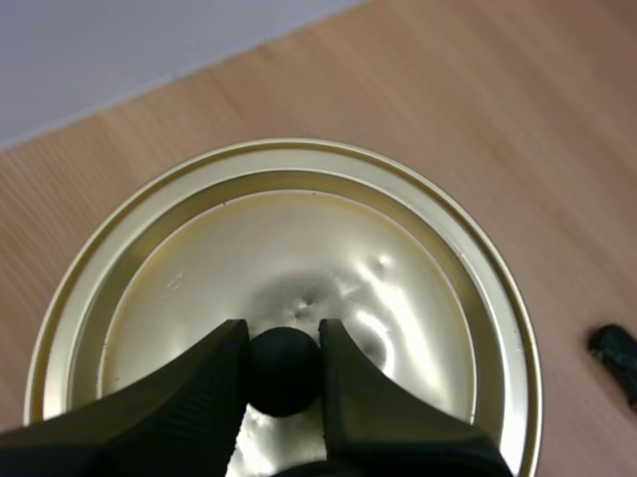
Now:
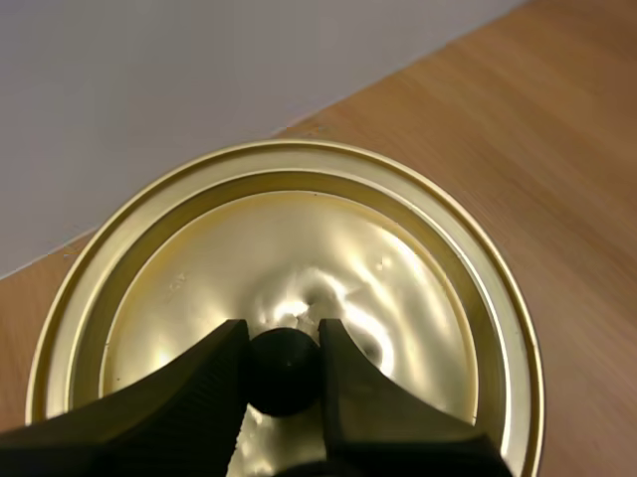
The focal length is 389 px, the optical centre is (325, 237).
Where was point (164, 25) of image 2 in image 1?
out of view
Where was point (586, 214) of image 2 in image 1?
[572, 201]
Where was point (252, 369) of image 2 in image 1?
on the gripper
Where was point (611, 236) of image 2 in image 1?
[594, 228]
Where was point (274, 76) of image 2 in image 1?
out of view
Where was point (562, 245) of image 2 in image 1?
[546, 236]
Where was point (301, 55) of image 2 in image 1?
out of view
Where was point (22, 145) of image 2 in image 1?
out of view
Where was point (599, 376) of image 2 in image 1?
[570, 386]
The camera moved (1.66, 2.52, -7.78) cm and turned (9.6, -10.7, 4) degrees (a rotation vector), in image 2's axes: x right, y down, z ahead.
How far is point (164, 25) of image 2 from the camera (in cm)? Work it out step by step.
In image 1: out of view, so can't triangulate
Depth by eye ≈ 25.9 cm
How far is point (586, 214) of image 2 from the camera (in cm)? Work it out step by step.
In image 1: (572, 201)
Lens distortion: small
With the camera's turn undone = (572, 201) rotated by (-9.6, 10.7, -4) degrees = (686, 243)
Disparity in x = 686 − 586 = 100 px
Pixels from centre = 686 − 325 = 361 px
Depth = (focal length × move right − pixels from centre × move ahead) ÷ disparity = (389 × 1.66 − 361 × (-7.78)) ÷ 100 = (645.74 − (-2808.58)) ÷ 100 = 3454.32 ÷ 100 = 34.5 cm
